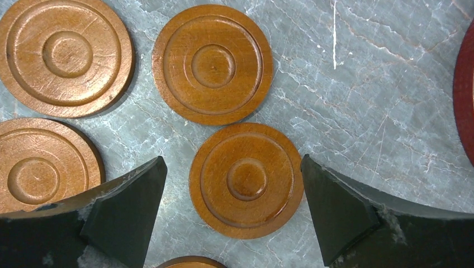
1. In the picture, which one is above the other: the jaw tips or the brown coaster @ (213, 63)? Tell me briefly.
The brown coaster @ (213, 63) appears above the jaw tips in the picture.
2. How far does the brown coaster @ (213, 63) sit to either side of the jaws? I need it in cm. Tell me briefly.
1.9 cm left.
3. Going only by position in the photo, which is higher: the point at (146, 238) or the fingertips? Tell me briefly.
In the photo, the fingertips appear higher than the point at (146, 238).
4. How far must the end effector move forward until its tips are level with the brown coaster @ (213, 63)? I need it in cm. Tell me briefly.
About 11.2 cm, forward only.
